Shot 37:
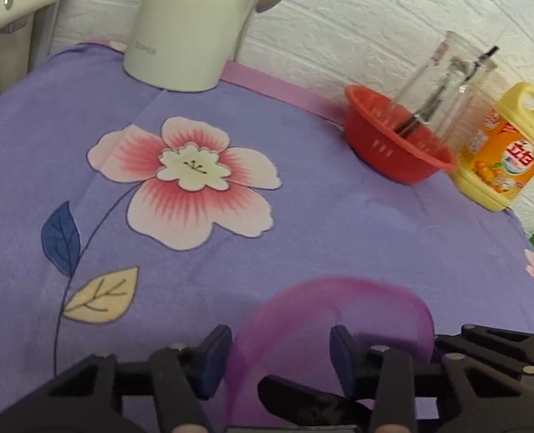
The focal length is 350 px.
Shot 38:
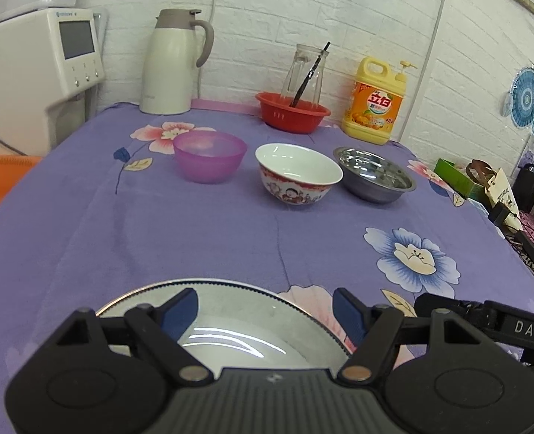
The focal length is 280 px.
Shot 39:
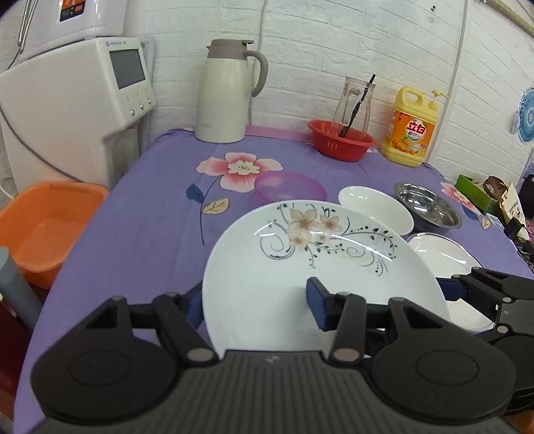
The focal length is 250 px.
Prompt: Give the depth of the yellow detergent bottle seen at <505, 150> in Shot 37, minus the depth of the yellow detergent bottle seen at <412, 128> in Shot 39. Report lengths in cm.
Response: -14.2

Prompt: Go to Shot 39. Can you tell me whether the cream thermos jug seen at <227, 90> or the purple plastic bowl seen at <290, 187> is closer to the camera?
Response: purple plastic bowl

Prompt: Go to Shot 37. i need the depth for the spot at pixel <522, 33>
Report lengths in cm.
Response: 42.0

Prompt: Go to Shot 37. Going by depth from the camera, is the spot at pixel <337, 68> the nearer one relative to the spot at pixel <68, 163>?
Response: no

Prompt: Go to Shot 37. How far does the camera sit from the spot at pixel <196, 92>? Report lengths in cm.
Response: 39.8

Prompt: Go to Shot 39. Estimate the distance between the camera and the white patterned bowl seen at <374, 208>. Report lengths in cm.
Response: 36.4

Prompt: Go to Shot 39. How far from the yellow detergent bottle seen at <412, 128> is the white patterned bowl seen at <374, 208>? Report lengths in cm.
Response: 43.2

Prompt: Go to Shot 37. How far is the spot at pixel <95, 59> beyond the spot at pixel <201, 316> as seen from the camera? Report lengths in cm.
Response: 17.7

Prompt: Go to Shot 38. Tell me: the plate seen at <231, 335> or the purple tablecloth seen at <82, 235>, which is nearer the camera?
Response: plate

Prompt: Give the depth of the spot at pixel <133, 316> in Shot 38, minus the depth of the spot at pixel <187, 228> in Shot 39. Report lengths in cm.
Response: -22.3

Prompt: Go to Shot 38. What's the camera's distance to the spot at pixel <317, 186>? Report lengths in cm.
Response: 30.9

